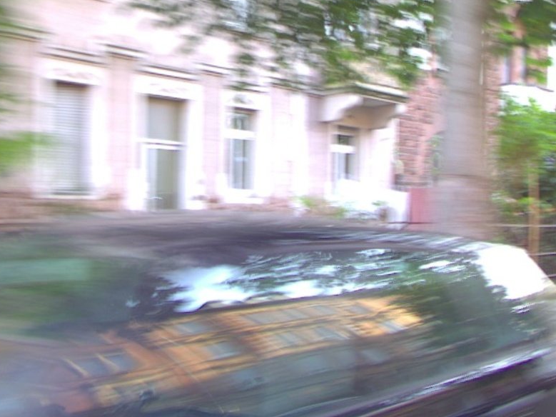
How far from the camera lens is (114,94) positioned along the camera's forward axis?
42.2 feet

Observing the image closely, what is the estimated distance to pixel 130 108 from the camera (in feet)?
43.1

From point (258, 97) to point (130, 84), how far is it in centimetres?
351

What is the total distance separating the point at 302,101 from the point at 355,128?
2.69 meters

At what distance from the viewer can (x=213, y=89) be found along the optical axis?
14747mm

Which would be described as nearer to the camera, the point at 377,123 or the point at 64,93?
the point at 64,93

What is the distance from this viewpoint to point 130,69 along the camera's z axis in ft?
43.1

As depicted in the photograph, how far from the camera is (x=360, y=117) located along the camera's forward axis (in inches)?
746

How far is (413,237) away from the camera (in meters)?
2.46

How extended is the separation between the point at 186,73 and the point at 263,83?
7.14 ft

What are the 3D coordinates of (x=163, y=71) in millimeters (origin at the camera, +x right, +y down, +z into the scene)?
(-2270, -2585, 13658)

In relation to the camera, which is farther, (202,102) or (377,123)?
(377,123)

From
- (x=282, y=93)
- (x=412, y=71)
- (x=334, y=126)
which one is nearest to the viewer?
(x=412, y=71)

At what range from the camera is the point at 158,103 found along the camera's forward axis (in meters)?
14.0

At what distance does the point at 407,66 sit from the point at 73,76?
6.05 meters

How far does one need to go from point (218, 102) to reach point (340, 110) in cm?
384

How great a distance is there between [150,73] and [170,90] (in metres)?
0.56

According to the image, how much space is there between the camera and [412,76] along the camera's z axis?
9.25 meters

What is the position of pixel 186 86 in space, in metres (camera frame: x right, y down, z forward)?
(-1.87, -2.36, 14.18)

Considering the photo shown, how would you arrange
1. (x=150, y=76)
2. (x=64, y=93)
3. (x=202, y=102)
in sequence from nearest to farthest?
(x=64, y=93) < (x=150, y=76) < (x=202, y=102)

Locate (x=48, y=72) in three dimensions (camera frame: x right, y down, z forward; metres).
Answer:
(-3.97, -2.27, 11.84)

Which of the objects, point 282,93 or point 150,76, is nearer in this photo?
point 150,76

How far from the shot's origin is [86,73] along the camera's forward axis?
12413 mm
